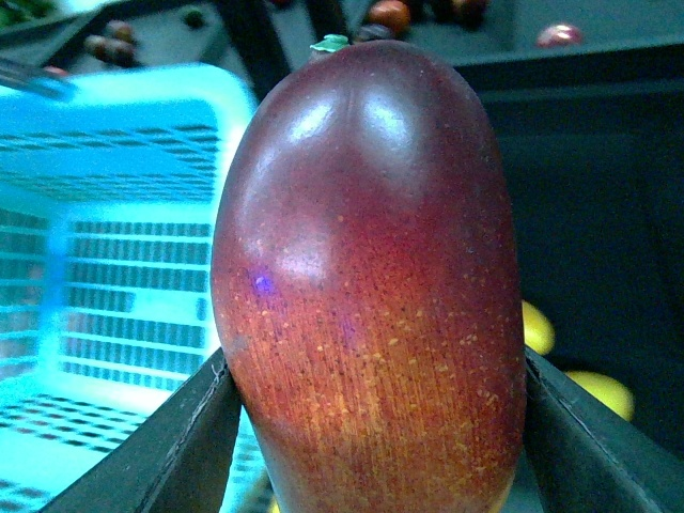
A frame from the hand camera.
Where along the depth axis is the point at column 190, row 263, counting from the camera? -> Approx. 0.42 m.
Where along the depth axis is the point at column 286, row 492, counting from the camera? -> Approx. 0.08 m.
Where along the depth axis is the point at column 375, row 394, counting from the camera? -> Approx. 0.07 m.
